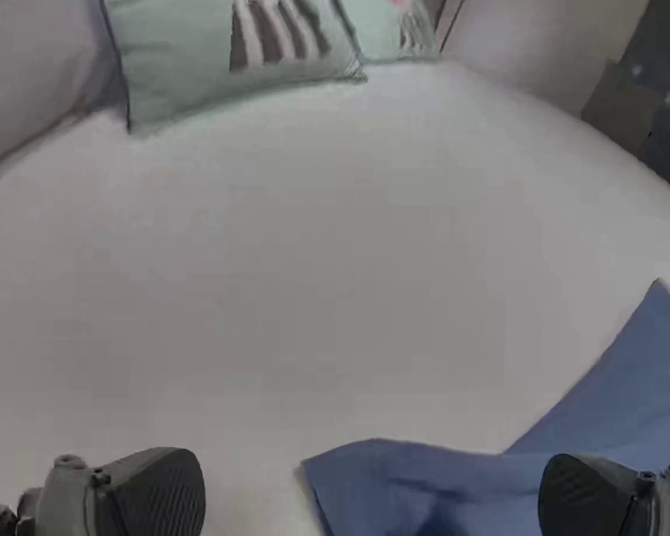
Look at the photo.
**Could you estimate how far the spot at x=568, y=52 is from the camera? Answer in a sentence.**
It's roughly 1.694 metres from the lens.

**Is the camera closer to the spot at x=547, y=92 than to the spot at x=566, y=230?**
No

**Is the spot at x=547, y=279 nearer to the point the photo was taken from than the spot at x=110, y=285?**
No

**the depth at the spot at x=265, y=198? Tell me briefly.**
Close to 0.255 metres.

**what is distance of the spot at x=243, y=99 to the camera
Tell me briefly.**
0.390 metres.

